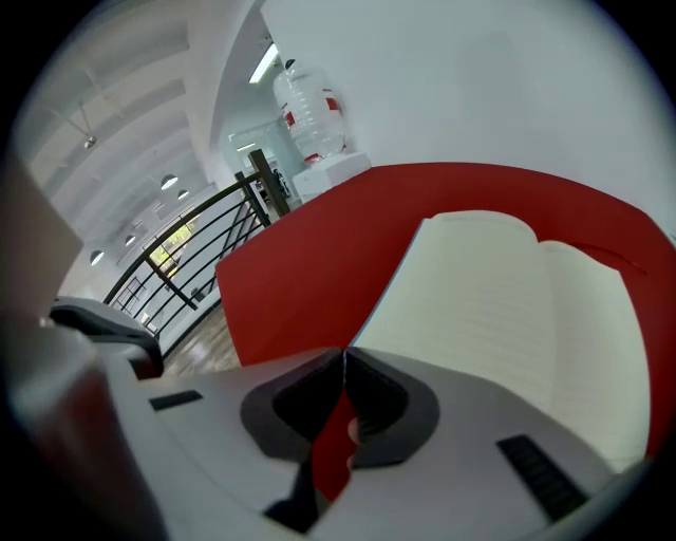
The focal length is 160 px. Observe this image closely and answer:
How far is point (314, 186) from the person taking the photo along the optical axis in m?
0.68

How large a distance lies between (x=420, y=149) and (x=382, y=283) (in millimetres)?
664

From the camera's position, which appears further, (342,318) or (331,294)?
(331,294)

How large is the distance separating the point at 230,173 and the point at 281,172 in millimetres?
1419

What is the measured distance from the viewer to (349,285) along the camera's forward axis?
0.597 feet

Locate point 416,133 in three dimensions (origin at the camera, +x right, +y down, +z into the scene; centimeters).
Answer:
(29.7, -53.0, 47.8)

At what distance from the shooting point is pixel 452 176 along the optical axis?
34.3 centimetres

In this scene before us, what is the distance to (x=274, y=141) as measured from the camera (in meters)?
3.51

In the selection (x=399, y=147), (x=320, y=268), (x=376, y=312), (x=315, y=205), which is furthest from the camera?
(x=399, y=147)

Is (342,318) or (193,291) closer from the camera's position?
(342,318)

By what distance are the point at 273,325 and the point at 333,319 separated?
7.6 cm

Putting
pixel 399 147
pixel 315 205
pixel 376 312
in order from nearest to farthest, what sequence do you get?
pixel 376 312 → pixel 315 205 → pixel 399 147

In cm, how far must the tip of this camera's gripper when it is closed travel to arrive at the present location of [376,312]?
5.5

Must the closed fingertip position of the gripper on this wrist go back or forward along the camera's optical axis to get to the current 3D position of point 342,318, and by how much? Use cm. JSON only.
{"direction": "forward", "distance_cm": 4.6}

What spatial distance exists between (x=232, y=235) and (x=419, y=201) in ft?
10.22

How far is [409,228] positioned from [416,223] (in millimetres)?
20

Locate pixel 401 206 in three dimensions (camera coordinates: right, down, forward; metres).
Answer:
(0.119, -0.122, 0.290)

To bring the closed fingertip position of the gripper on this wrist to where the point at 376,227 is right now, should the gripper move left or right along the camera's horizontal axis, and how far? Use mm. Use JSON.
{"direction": "right", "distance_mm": 66}

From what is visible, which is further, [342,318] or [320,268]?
[320,268]

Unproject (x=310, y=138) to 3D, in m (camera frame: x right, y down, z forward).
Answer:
(-0.138, -0.580, 0.589)

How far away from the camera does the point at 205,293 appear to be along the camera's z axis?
81.71 inches

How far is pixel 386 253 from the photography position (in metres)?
0.20

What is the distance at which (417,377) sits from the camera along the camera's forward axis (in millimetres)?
65

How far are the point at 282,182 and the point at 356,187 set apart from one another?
486.6 centimetres

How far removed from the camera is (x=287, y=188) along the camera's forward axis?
425.6 cm

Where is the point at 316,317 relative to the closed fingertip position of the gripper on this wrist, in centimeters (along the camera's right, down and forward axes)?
(-1.9, -0.1, 5.7)

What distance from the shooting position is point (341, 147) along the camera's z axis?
0.66 m
